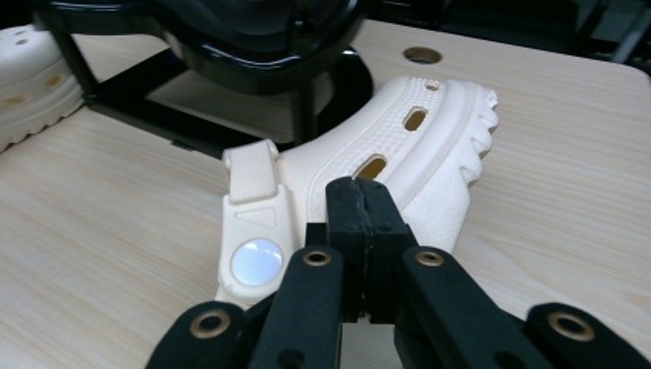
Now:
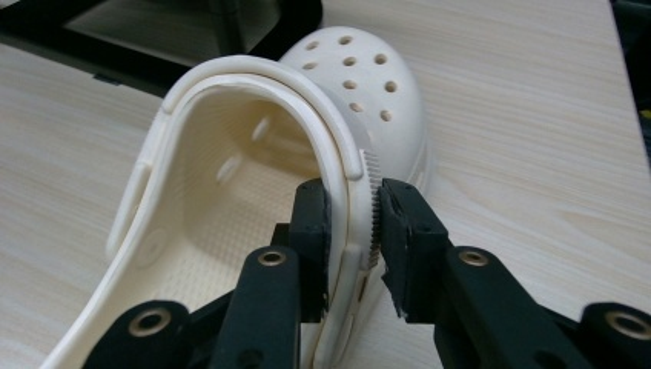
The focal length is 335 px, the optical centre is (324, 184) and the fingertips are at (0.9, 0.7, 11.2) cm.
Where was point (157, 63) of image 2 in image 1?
[227, 133]
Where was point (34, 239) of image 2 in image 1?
[121, 296]
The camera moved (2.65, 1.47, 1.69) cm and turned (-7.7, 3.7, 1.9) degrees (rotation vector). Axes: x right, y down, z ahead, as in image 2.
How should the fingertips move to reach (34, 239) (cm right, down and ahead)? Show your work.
Match in image 1: (121, 296)
Lens distortion: small
Corrected for the turn = (121, 296) rotated by (7.7, -3.7, -1.9) degrees = (102, 258)
Shift in x = 102 − 34 = 68 px
Pixels from centre = 102 − 324 = -222 px
Depth = (focal length × move right − pixels from centre × move ahead) ÷ shift = (335 × 2.65 − (-222) × 1.69) ÷ 68 = (887.75 − (-375.18)) ÷ 68 = 1262.93 ÷ 68 = 18.6 cm
Right of the camera ≈ -16.3 cm
Down from the camera ≈ 3.1 cm
Offset = (right, down, depth) − fingertips = (-16.3, 3.1, 18.6) − (0.9, 0.7, 11.2) = (-17.2, 2.4, 7.4) cm
Between the fingers? no
